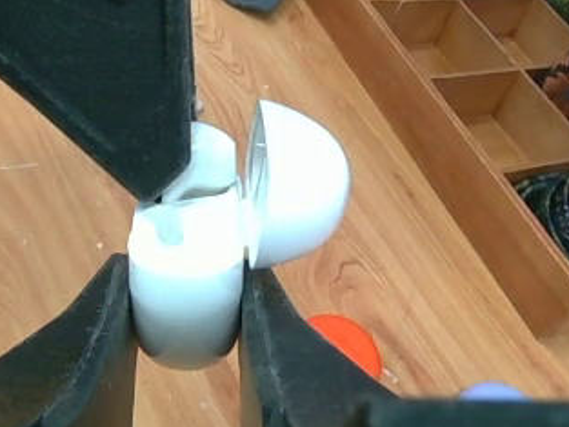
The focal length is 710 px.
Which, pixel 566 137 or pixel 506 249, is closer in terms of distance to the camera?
pixel 506 249

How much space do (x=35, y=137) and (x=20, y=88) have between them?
315mm

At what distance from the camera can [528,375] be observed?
1.339 ft

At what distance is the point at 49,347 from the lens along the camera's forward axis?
0.094 m

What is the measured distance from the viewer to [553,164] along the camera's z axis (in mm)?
454

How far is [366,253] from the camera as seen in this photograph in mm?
430

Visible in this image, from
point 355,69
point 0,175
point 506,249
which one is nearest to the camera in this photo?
point 0,175

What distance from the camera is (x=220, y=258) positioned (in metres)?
0.118

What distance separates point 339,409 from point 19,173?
357 mm

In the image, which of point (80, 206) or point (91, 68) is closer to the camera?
point (91, 68)

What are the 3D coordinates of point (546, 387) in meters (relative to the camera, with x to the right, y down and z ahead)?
(0.143, 0.096, 0.407)

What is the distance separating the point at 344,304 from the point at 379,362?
4.5 cm

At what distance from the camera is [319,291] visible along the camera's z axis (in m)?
0.403

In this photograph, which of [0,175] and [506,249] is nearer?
[0,175]

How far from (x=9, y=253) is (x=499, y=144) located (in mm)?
349

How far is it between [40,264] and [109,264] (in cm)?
24.3

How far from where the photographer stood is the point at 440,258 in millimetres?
444

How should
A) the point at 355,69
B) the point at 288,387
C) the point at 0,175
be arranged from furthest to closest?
the point at 355,69
the point at 0,175
the point at 288,387

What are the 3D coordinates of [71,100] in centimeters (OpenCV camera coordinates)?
(-3.7, -2.0, 12.1)

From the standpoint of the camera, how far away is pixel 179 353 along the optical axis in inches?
4.84

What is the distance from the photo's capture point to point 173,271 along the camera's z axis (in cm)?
11.5

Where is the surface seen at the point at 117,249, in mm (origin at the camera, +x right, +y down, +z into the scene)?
(-92, 20, 381)

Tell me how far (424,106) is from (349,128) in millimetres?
53
